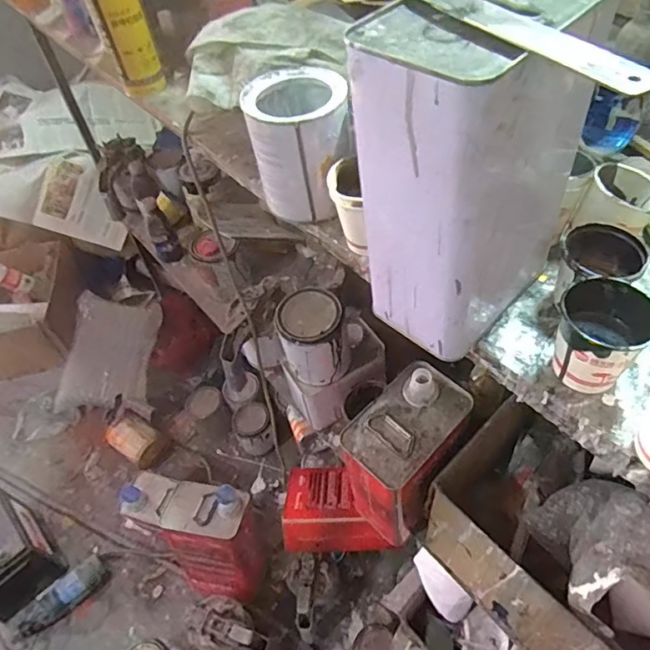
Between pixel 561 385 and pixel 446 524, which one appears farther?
pixel 446 524

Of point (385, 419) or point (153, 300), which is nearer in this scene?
point (385, 419)

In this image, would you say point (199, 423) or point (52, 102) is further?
point (52, 102)

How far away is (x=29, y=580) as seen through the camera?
120.4cm

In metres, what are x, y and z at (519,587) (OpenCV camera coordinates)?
(0.228, 0.304, 0.589)

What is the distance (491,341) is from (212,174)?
0.922 meters

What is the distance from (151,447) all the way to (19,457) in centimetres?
38.8

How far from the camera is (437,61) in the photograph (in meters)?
0.267

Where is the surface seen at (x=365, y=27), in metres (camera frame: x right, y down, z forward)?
(0.025, -0.182, 0.301)

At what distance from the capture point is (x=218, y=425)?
1462 mm

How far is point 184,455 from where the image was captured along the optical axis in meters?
1.480

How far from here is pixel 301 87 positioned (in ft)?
1.789

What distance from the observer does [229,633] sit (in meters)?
1.065

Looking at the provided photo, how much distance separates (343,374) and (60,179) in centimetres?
111.4

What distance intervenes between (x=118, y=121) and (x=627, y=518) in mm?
1760

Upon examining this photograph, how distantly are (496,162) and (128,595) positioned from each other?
134.2 centimetres

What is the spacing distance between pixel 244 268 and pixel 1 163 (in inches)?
36.12

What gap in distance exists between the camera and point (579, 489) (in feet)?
2.140

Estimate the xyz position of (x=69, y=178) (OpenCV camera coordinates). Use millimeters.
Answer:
(-720, -422, 1490)

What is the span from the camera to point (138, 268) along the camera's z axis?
1.611m

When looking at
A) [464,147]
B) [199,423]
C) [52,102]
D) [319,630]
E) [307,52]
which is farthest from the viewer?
[52,102]

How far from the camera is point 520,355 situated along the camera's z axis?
44.1cm

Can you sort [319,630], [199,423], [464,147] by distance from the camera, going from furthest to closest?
[199,423] → [319,630] → [464,147]
